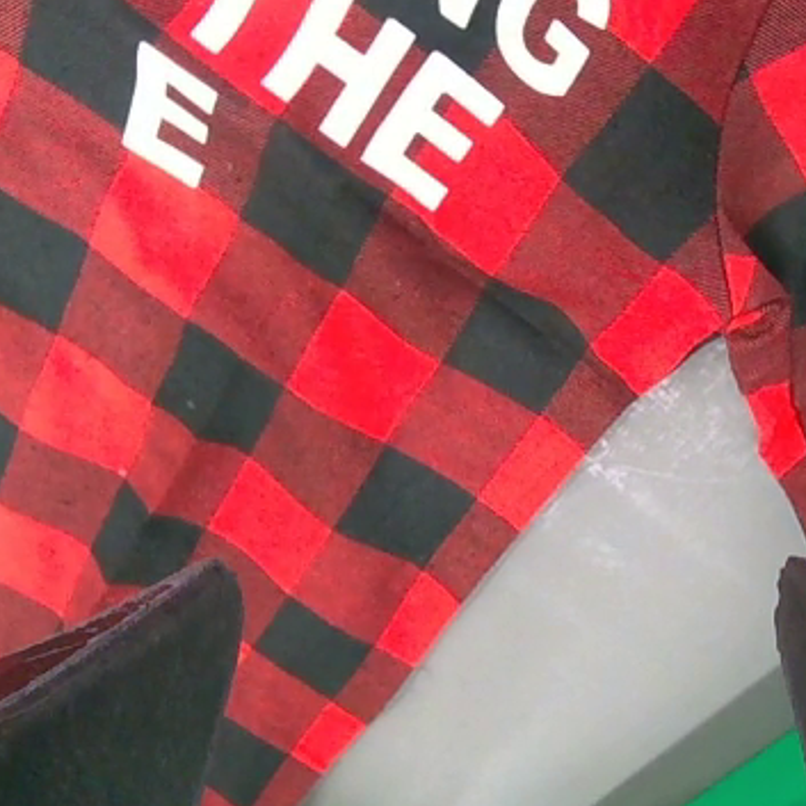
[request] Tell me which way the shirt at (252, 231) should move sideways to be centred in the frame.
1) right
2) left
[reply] 1
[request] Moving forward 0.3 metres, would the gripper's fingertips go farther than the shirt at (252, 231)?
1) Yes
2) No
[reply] 1
